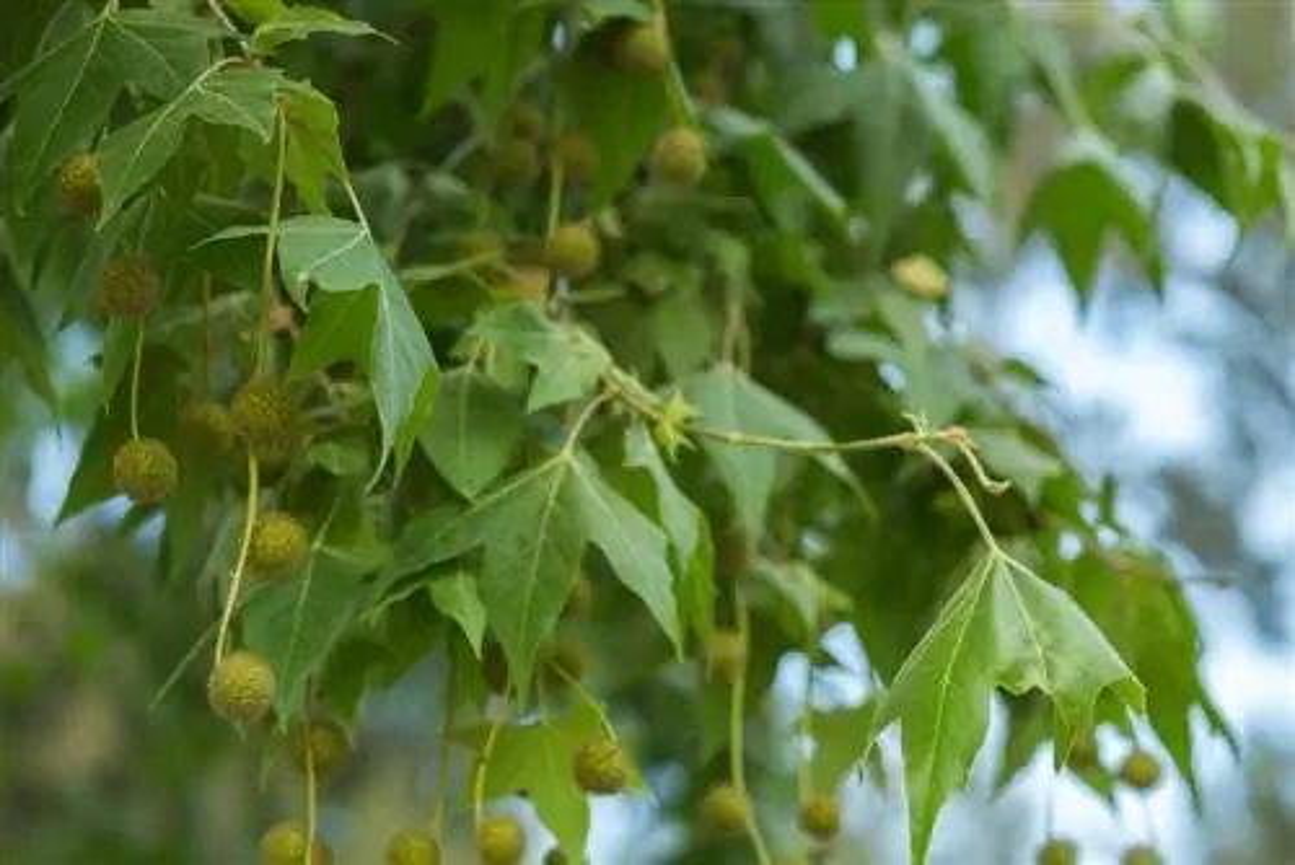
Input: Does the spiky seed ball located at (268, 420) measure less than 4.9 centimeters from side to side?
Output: Yes
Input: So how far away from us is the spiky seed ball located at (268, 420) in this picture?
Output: 118.1 centimeters
